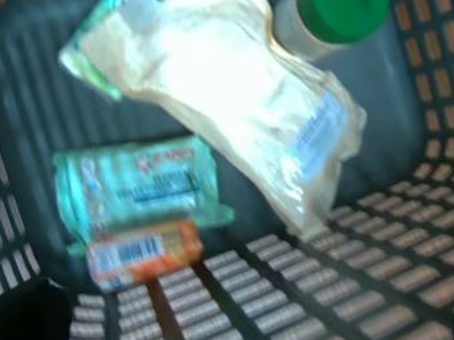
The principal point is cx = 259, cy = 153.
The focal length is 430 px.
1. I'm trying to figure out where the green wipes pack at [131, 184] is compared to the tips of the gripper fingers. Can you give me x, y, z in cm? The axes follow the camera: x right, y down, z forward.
(-9.4, -1.0, 22.8)
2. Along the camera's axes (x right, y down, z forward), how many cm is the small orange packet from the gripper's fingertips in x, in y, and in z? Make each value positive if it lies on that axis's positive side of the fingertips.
(-7.9, 3.4, 19.6)
